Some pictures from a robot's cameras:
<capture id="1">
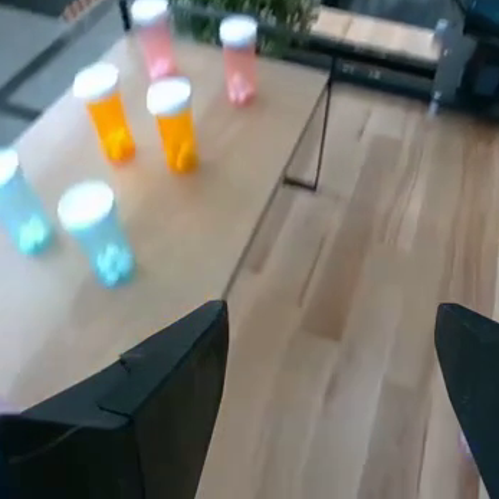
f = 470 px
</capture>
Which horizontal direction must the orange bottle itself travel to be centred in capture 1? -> right
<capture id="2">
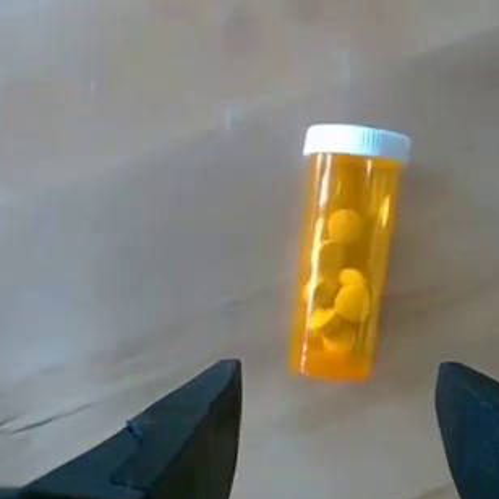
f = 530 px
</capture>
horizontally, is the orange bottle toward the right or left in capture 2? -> right
